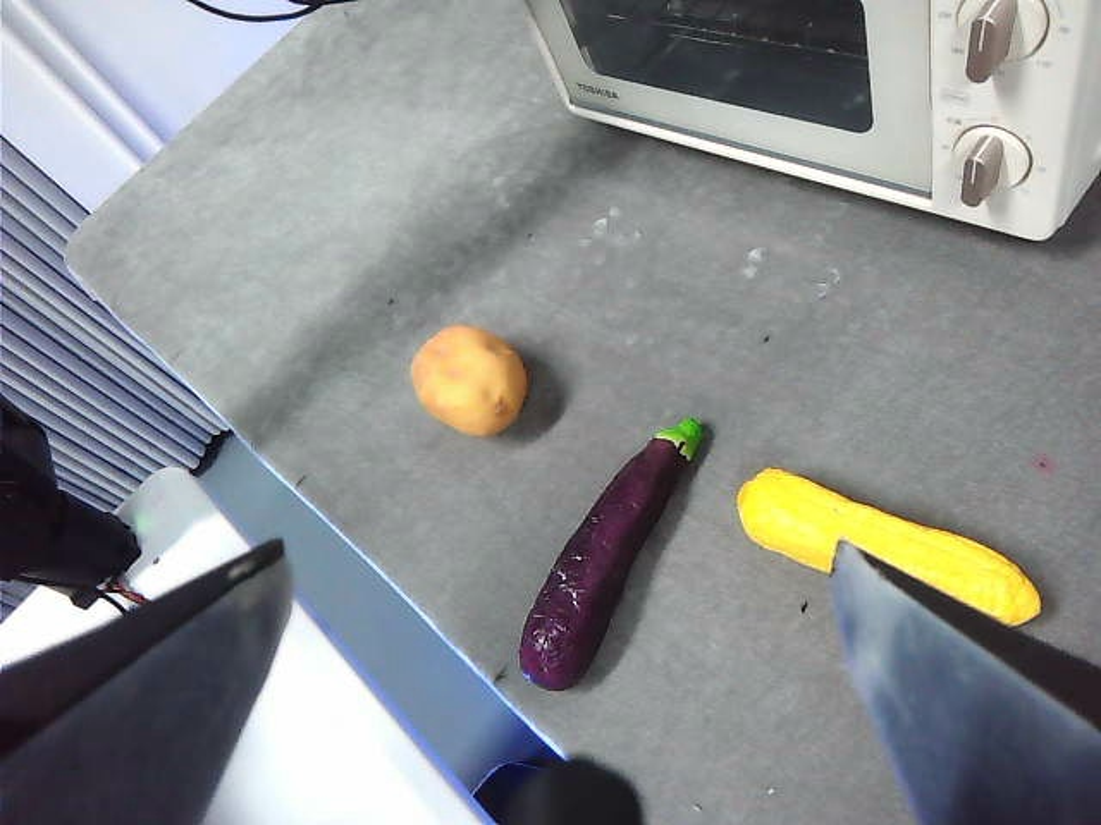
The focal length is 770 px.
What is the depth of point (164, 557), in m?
0.55
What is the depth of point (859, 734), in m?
0.34
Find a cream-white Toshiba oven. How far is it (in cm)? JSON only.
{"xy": [809, 78], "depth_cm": 42.3}
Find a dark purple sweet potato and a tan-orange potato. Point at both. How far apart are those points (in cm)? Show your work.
Dark purple sweet potato: at (606, 557), depth ≈ 39.3 cm
Tan-orange potato: at (468, 380), depth ≈ 45.7 cm
Gap in the image plane ≈ 12.1 cm
Depth gap = 45.7 - 39.3 = 6.4 cm
Distance = sqrt(gap in the image plane^2 + depth gap^2) = sqrt(12.1^2 + 6.4^2) = 13.7 cm
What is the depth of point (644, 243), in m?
0.54
